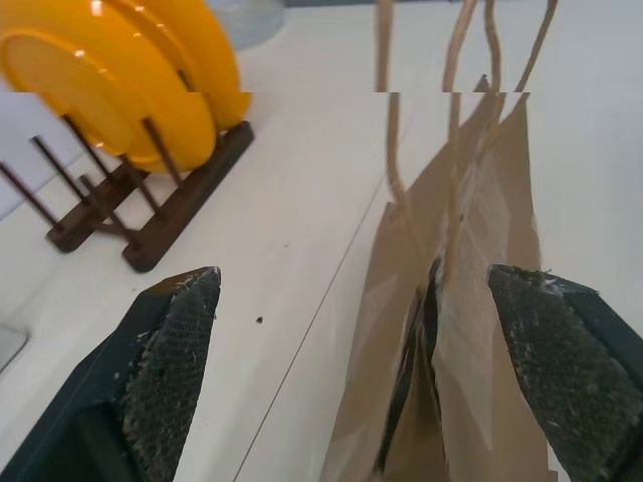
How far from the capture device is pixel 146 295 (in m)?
0.077

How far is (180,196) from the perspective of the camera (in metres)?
0.364

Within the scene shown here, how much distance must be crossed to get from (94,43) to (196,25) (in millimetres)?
84

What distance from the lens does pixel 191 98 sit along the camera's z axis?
1.013 feet

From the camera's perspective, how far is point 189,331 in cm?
8.0

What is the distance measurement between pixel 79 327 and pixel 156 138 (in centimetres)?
16.1

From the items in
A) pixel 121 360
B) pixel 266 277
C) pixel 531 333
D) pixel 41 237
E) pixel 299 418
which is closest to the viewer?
pixel 121 360

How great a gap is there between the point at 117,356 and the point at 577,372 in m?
0.078

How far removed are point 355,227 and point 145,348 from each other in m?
0.263

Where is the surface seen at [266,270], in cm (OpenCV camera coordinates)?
(-4.2, 2.2, 30.7)

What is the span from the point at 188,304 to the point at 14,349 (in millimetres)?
309

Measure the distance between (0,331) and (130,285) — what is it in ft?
0.346

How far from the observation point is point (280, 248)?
319 mm

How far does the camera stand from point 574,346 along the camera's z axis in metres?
0.069

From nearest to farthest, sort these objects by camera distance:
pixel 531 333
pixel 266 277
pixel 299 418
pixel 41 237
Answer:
pixel 531 333, pixel 299 418, pixel 266 277, pixel 41 237

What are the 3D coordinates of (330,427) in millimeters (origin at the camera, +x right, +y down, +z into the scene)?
(5, 105, 224)

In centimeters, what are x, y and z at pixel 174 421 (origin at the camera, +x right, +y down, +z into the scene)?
(-2.7, 3.3, 7.2)

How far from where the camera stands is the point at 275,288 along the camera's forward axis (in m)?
0.294

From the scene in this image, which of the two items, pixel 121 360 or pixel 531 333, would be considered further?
pixel 531 333

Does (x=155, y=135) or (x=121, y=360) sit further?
(x=155, y=135)

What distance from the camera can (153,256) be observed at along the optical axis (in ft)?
1.089

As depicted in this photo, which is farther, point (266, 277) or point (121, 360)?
point (266, 277)

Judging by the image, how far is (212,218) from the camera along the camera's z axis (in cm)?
36.0
